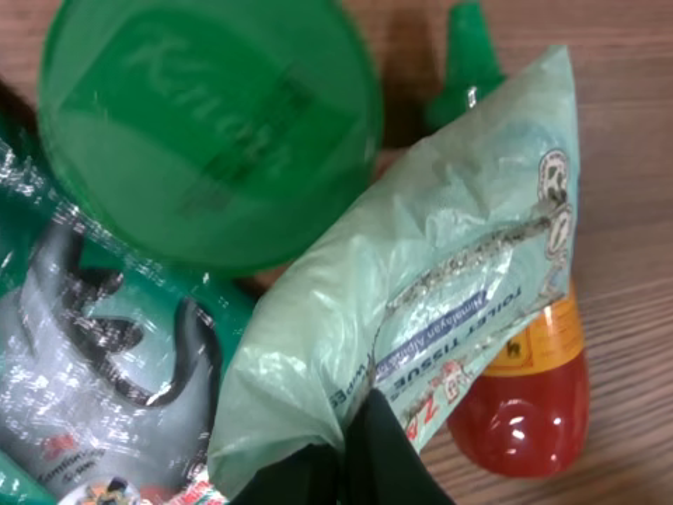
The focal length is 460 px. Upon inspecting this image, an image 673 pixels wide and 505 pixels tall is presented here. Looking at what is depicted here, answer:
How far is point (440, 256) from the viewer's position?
100 millimetres

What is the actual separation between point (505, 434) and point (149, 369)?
0.439 ft

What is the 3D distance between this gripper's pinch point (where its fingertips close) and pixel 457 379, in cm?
3.4

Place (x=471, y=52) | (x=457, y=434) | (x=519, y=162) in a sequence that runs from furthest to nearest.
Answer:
(x=457, y=434), (x=471, y=52), (x=519, y=162)

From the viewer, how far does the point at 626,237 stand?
234 millimetres

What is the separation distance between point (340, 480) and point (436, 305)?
4.3 centimetres

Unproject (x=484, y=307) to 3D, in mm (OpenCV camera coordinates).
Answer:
(36, 13, 109)

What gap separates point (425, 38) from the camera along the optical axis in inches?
7.09

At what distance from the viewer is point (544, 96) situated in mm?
112

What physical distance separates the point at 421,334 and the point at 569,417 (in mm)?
101

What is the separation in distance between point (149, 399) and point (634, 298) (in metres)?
0.248

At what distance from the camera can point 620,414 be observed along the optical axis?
268 millimetres

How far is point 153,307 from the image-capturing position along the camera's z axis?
0.542ft

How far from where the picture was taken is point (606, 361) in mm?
252

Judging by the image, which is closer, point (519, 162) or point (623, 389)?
point (519, 162)

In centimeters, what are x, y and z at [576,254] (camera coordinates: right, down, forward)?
(12.2, 0.1, 22.7)

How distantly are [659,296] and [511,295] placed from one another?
196 millimetres

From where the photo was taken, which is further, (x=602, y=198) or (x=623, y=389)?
(x=623, y=389)

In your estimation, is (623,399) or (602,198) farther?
(623,399)

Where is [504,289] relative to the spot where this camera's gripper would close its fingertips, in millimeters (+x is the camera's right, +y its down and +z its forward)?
(41, -25, 16)

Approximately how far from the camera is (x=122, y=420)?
170 mm

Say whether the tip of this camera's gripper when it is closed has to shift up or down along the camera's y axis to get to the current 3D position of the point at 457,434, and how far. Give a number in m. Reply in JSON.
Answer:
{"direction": "down", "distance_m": 0.038}

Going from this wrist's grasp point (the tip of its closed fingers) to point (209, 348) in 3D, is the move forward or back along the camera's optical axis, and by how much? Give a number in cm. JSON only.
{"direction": "forward", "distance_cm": 8.0}

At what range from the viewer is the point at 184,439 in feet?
0.586

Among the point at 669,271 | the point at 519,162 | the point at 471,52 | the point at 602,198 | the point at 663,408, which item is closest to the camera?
the point at 519,162

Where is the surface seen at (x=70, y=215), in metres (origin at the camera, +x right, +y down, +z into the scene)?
(-0.088, -0.012, 0.151)

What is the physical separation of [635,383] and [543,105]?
229 mm
